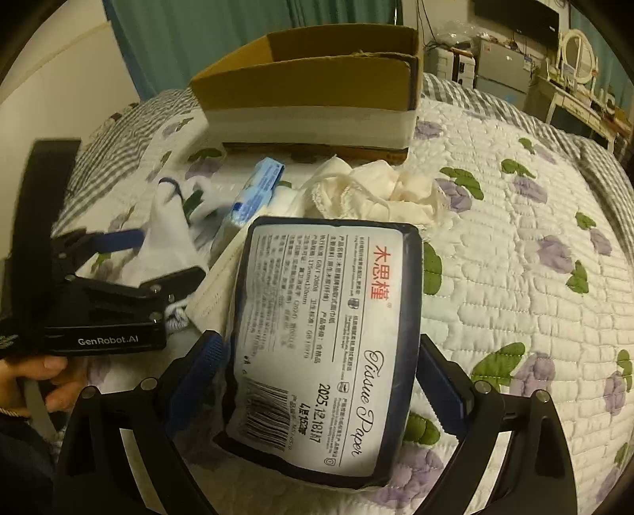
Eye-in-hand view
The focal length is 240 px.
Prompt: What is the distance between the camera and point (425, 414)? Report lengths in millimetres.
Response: 107 mm

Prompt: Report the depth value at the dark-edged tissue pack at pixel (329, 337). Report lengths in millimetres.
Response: 91 mm

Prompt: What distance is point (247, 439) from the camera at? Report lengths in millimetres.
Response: 82 mm

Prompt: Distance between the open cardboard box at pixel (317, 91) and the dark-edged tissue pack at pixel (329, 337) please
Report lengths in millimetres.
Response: 180 mm

